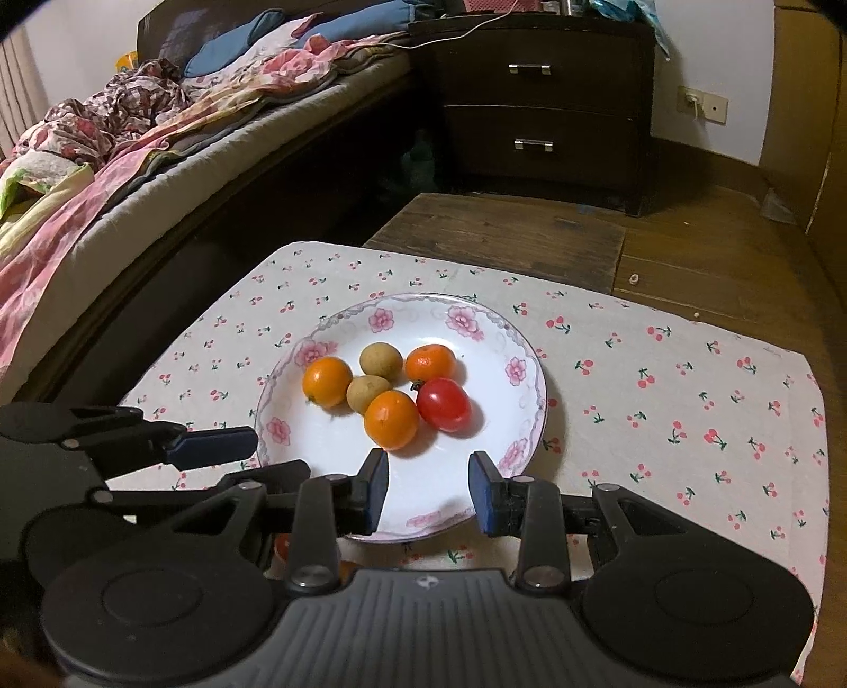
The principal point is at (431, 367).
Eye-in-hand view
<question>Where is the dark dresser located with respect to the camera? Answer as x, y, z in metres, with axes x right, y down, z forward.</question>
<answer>(0.275, -0.619, 0.732)</answer>
